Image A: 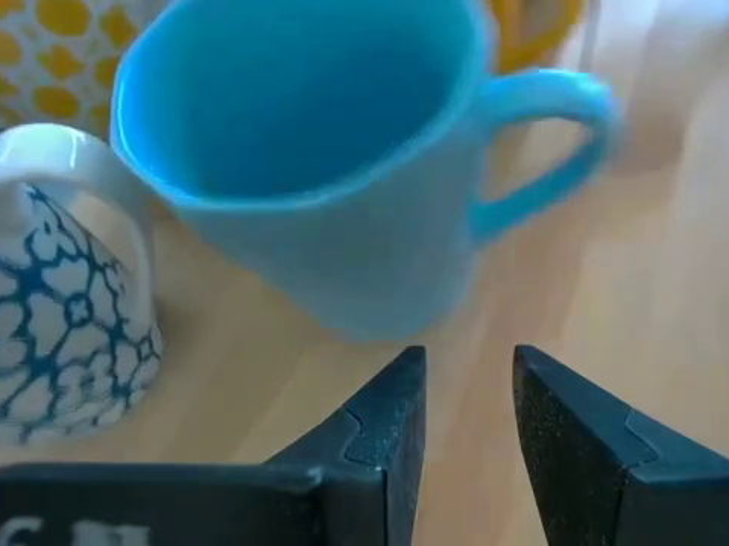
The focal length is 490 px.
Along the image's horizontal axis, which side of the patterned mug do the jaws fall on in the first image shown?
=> Right.
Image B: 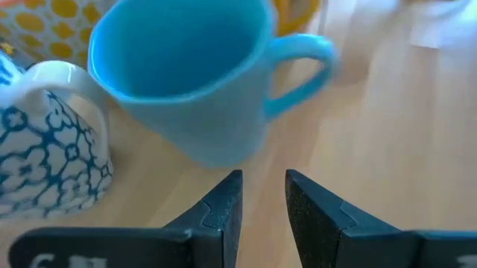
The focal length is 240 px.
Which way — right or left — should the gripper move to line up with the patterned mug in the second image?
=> Left.
